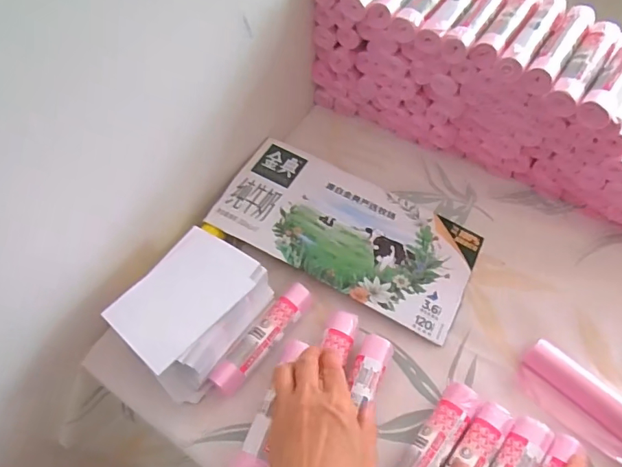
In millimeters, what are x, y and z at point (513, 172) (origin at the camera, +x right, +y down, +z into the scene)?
(231, -70, 555)

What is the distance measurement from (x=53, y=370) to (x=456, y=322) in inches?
14.70

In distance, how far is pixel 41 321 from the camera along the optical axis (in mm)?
395

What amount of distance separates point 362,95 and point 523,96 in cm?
19.2

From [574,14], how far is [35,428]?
0.655 m

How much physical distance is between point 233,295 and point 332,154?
0.787ft

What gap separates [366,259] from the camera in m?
0.495

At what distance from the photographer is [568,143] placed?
0.494 meters

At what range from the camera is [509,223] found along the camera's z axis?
1.731ft

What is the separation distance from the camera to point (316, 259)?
1.612ft

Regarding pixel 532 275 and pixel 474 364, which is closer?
pixel 474 364

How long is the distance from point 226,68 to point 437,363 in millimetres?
341

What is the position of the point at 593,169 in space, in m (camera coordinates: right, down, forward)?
(0.286, -0.064, 0.491)

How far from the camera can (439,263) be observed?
0.502 meters

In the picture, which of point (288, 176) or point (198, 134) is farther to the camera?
point (288, 176)

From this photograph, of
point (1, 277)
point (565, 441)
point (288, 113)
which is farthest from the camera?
point (288, 113)

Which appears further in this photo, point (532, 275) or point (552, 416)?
point (532, 275)

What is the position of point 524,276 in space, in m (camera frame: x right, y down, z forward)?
(0.220, 0.044, 0.499)

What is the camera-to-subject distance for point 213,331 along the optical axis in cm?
41.4

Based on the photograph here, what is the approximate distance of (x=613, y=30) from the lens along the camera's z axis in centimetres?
47.3

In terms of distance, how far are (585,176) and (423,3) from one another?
0.243 m

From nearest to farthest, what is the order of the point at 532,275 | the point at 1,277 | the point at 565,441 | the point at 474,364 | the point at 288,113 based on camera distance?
the point at 1,277 < the point at 565,441 < the point at 474,364 < the point at 532,275 < the point at 288,113

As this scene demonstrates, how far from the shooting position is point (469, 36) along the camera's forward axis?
0.456m
